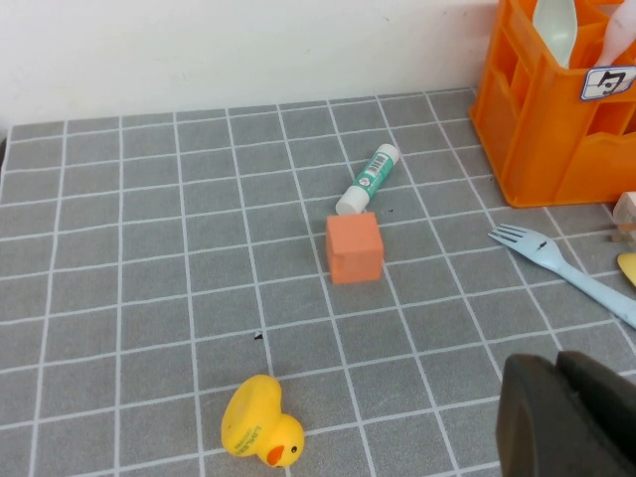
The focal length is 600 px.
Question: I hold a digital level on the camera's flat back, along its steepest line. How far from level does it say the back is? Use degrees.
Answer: 42

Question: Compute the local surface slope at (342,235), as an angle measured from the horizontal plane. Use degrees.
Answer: 2

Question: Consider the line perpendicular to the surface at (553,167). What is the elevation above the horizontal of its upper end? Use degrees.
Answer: 2

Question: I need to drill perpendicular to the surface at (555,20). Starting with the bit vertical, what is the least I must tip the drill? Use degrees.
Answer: 40

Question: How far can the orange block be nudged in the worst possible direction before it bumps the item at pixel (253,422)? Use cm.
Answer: 10

